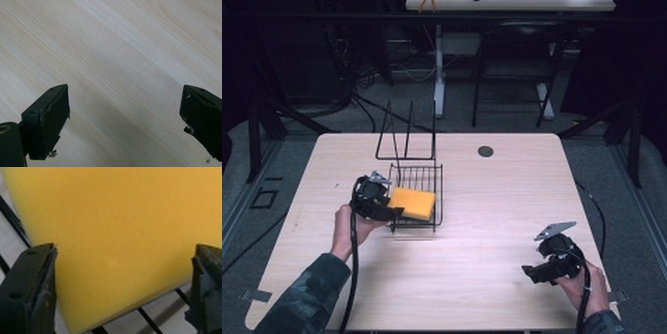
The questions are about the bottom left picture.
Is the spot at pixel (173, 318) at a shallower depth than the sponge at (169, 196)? no
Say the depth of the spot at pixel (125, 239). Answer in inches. It's roughly 4.8 inches from the lens.
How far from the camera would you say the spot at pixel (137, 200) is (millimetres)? Around 129 millimetres.
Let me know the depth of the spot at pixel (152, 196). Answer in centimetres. Close to 13.0 centimetres.
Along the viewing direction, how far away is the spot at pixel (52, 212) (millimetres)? 128 millimetres from the camera.
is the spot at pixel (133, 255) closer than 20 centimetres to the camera yes
